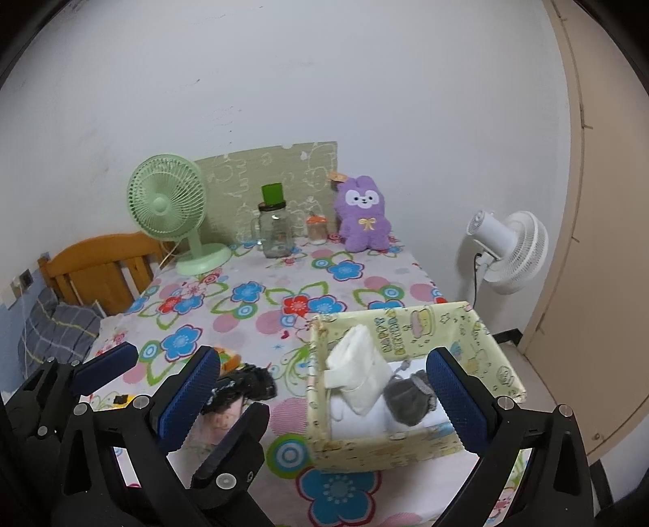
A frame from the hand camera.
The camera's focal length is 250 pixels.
- nearer to lens (the spot at column 183, row 280 / the spot at column 409, row 367): The spot at column 409, row 367
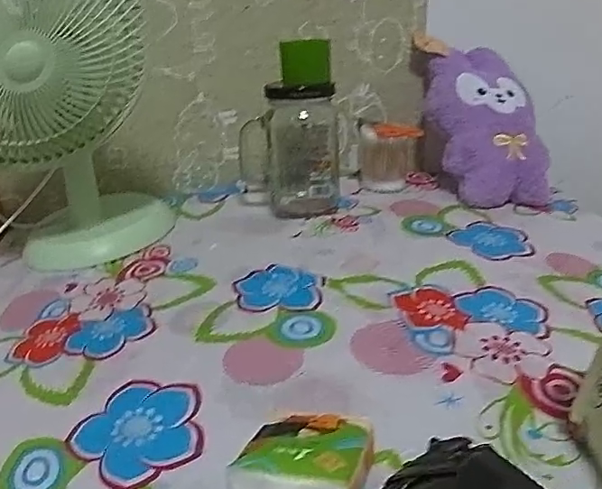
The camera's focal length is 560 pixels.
- nearer to lens (the spot at column 356, row 68 / the spot at column 574, row 470): The spot at column 574, row 470
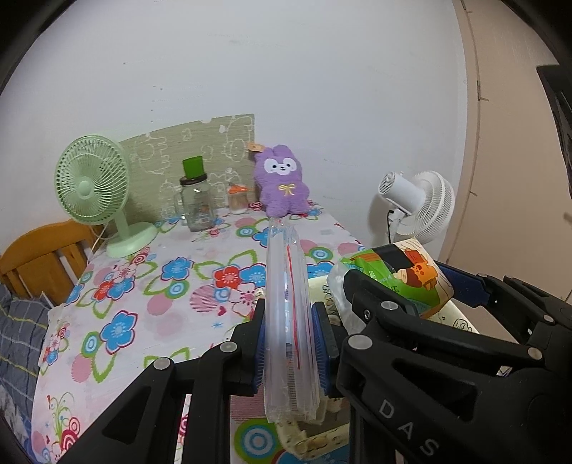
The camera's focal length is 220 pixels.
- nearer to lens (the spot at column 147, row 127 / the spot at column 434, row 290): The spot at column 434, row 290
